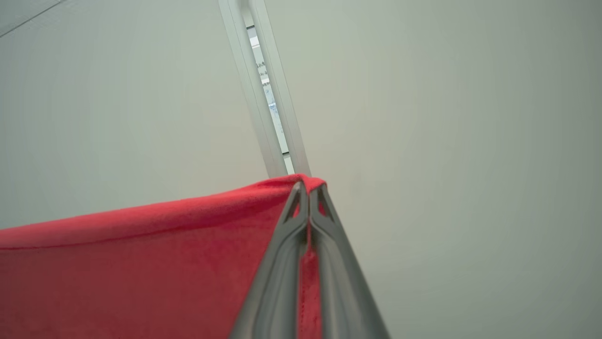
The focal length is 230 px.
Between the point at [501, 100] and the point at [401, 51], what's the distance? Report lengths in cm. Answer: 20.2 centimetres
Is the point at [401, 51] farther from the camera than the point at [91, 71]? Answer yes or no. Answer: No
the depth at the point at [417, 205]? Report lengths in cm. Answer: 44.7 centimetres
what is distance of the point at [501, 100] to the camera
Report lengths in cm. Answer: 41.2 centimetres
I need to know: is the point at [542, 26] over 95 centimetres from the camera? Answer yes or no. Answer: No
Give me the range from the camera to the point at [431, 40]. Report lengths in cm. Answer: 42.4 centimetres
